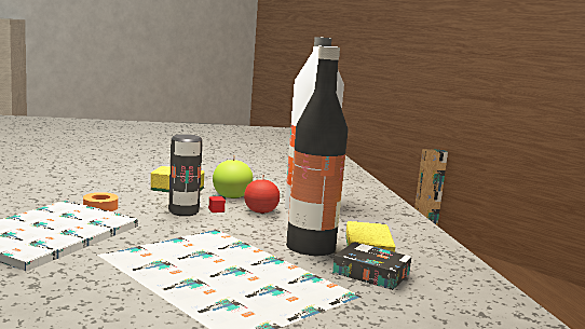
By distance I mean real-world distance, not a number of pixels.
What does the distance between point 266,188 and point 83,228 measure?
318 mm

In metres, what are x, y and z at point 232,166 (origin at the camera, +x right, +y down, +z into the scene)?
(-0.112, 0.004, 1.132)

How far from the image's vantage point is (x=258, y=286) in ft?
2.549

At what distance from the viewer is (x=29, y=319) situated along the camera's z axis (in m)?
0.638

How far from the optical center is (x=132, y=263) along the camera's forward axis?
0.810 meters

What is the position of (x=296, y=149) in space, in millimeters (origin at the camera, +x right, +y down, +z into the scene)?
(5, -22, 890)

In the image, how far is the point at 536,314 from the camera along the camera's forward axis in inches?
30.44

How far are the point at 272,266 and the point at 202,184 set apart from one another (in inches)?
15.62

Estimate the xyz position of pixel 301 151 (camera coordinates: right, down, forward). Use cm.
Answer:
(1.3, -1.8, 87.9)

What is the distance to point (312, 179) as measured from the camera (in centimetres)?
87.7

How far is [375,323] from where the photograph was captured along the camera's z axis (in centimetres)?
70.8

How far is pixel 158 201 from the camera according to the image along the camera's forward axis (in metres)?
1.102

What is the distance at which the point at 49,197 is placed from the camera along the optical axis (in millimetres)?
1065

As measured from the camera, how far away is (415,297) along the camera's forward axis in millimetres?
790
